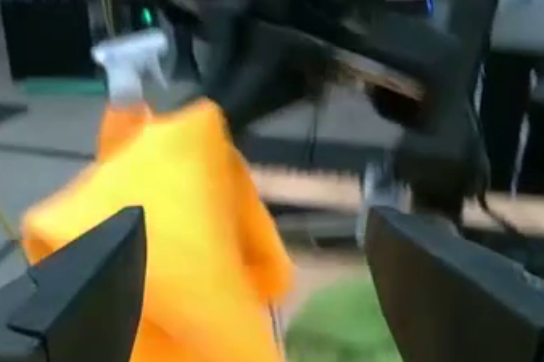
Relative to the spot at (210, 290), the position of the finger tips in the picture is higher.
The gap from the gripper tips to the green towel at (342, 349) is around 30.5 cm.
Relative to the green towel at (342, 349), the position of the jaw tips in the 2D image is higher.
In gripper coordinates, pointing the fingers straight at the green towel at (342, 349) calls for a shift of 8.3 cm to the right and 20.9 cm down.
